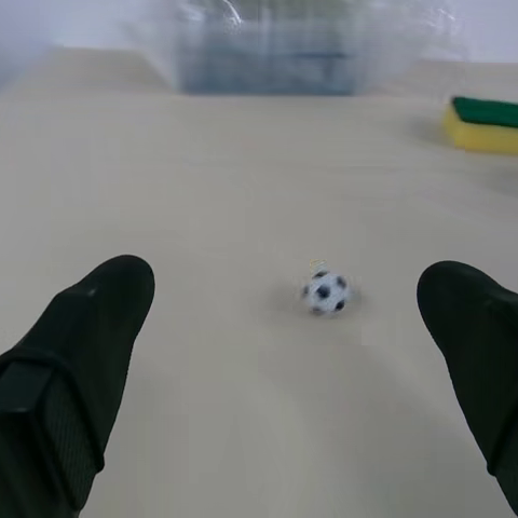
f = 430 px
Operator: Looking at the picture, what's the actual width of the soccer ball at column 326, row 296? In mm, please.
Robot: Around 22 mm, I'd say.
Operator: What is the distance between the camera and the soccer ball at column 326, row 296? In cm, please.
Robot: Looks like 22.1 cm.
